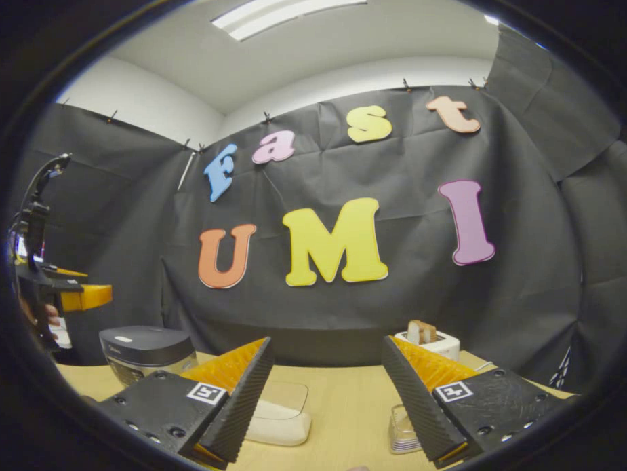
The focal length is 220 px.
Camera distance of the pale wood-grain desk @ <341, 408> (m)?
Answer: about 0.370 m
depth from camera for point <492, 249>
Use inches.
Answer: about 21.0 in
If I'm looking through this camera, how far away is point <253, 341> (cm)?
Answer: about 73.3 cm
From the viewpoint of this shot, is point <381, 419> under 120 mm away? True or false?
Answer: false
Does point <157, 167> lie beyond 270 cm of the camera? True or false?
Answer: false
